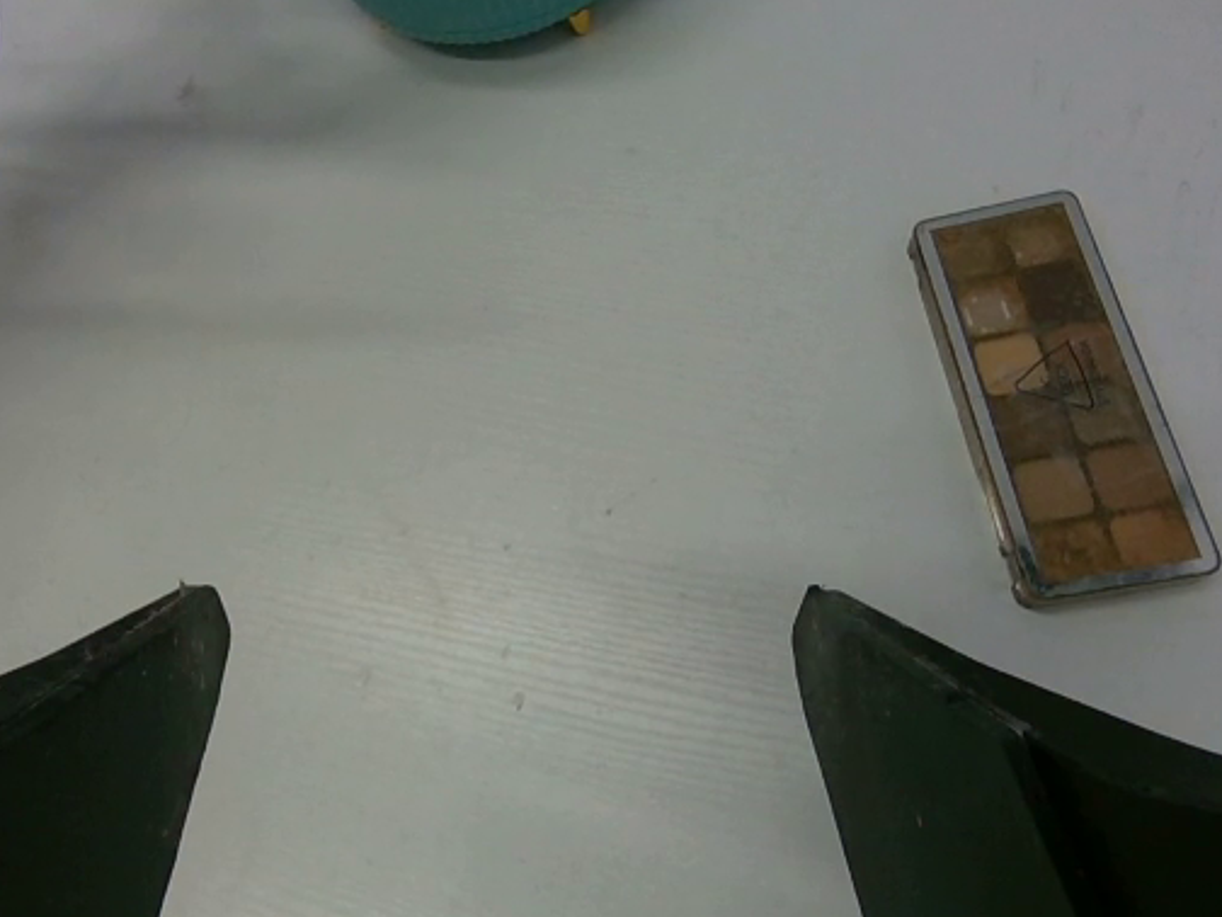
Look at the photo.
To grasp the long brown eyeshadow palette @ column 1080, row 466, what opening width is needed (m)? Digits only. 0.054
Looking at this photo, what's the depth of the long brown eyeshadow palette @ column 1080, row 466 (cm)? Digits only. 28.0
